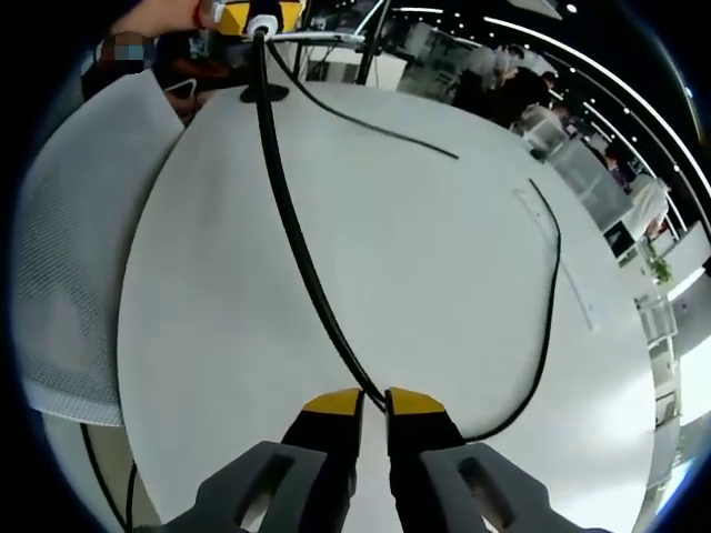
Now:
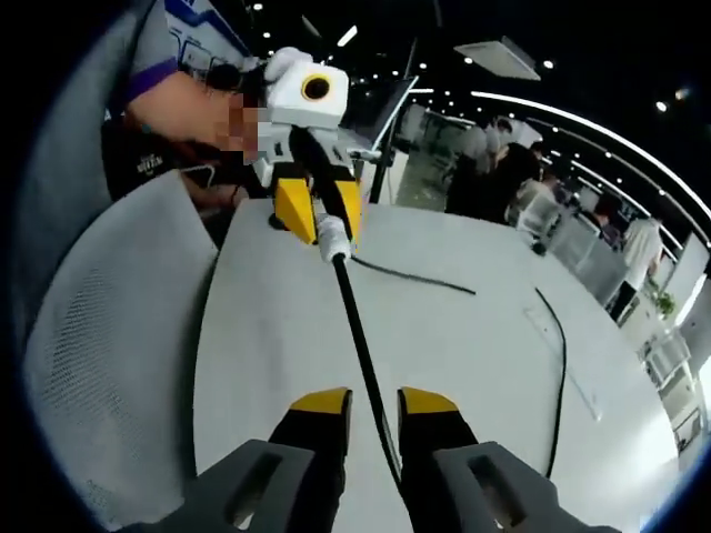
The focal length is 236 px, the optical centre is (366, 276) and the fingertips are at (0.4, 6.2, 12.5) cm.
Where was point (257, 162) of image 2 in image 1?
[211, 7]
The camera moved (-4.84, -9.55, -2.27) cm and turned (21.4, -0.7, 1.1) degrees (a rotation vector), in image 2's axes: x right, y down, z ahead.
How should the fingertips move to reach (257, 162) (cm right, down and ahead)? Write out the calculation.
Match in image 1: (211, 7)
Lens distortion: too large to triangulate
Estimated depth: about 16.4 cm
Right of the camera: about -9.0 cm
Down from the camera: about -9.5 cm
From the fingertips = (right, down, depth) - fingertips = (-9.0, -9.5, 16.4) - (0.4, 6.2, 12.5) = (-9.4, -15.7, 3.9) cm
Between the fingers? no
